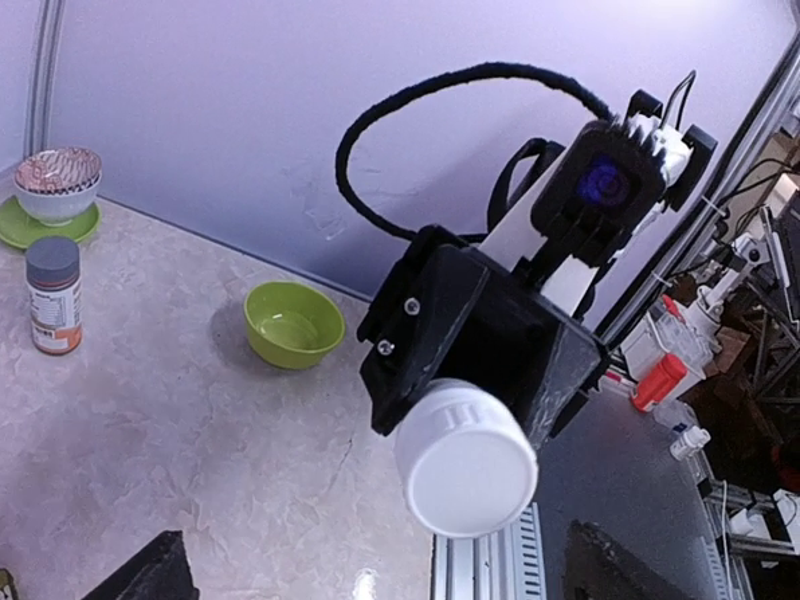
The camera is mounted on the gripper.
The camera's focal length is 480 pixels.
Moving straight along its axis, the tool tip reaches the level of the bottle at (53, 261) after 26.7 centimetres.
To center on the bottle at (53, 261), the arm must translate left.
